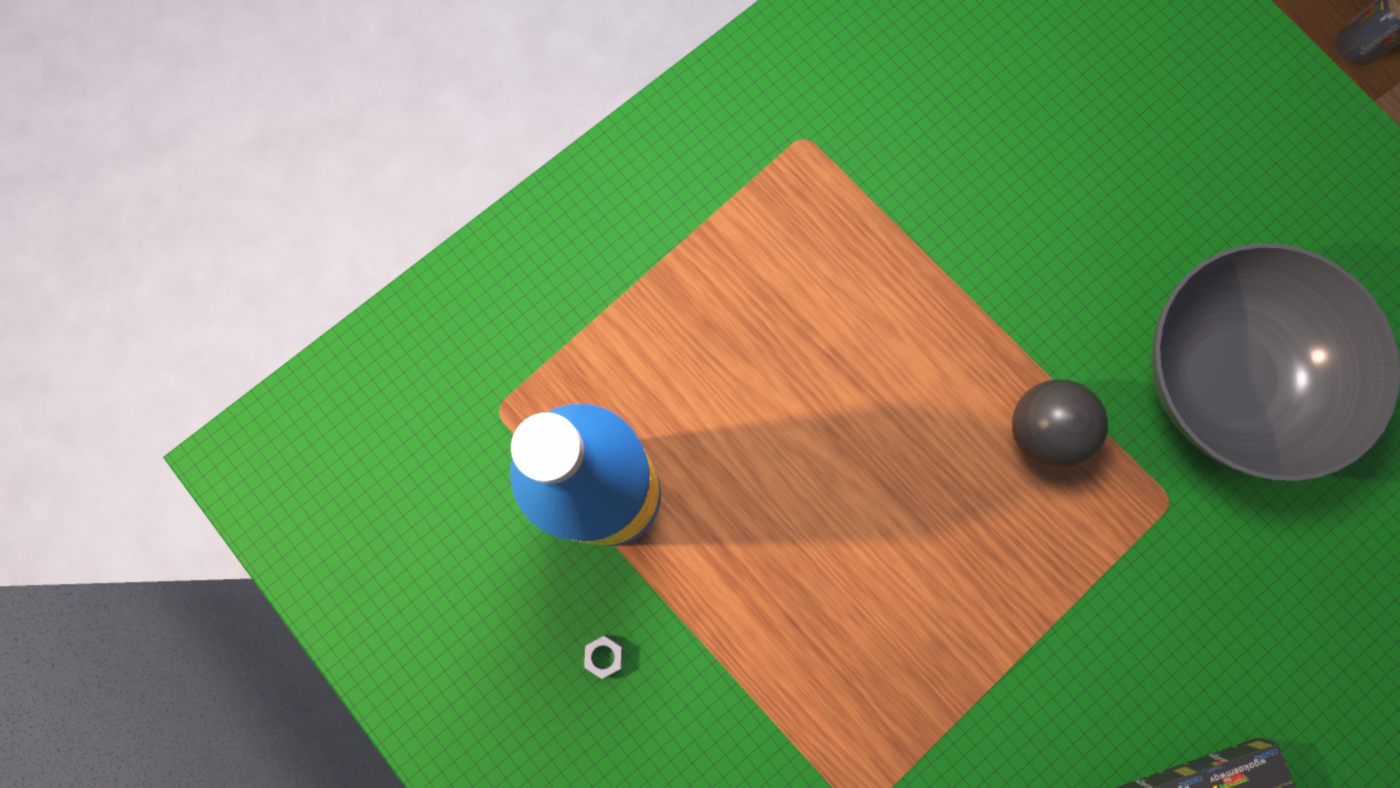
Prompt: Could you estimate how far the bottle at x=584, y=476 is from the camera in cm? Tell me briefly.
Response: The bottle at x=584, y=476 sits about 47.6 cm away.

Prompt: Could you estimate how far the bowl at x=1275, y=362 is from the camera in cm? Tell me briefly.
Response: The bowl at x=1275, y=362 sits about 74.2 cm away.

Prompt: Could you estimate how far the nut at x=594, y=666 is from the camera in cm? Tell me briefly.
Response: The nut at x=594, y=666 sits about 69.7 cm away.

Prompt: Could you estimate how far the spot at x=1282, y=459 is from the camera in cm? Tell me briefly.
Response: The spot at x=1282, y=459 sits about 70.3 cm away.

Prompt: Could you estimate how far the ball at x=1059, y=424 is from the camera in cm? Tell me briefly.
Response: The ball at x=1059, y=424 sits about 67.4 cm away.

Prompt: Could you estimate how far the spot at x=632, y=30 is from the camera in cm? Tell me briefly.
Response: The spot at x=632, y=30 sits about 155.0 cm away.

Prompt: what depth is the spot at x=540, y=466 at
I need it in cm. Tell me briefly.
Response: Around 43.2 cm.

Prompt: How far is the bowl at x=1275, y=362 located from the nut at x=594, y=666 in cm? Tell me briefly.
Response: Roughly 55.6 cm in a straight line.

